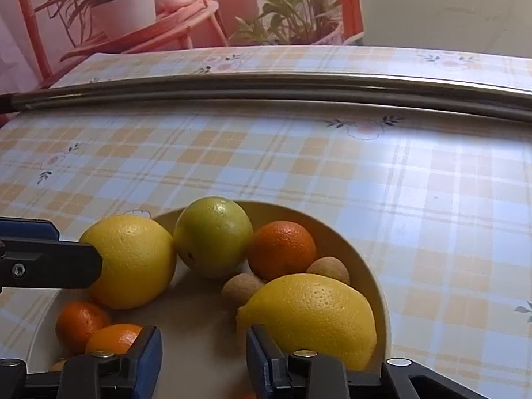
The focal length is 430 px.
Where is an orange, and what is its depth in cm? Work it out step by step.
Pixel: (281, 248)
Opposite edges: (247, 257), (313, 240)
Size in pixels = √((313 - 247)² + (257 - 240)²) = 68 px
True size ≈ 3.8 cm
Depth = focal length · true size / size in pixels = 430 · 3.8 / 68 = 24.0 cm
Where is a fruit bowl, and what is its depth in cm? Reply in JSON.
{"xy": [204, 375], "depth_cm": 21.9}
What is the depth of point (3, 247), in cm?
13.9
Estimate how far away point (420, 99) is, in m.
0.319
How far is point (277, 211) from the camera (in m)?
0.257
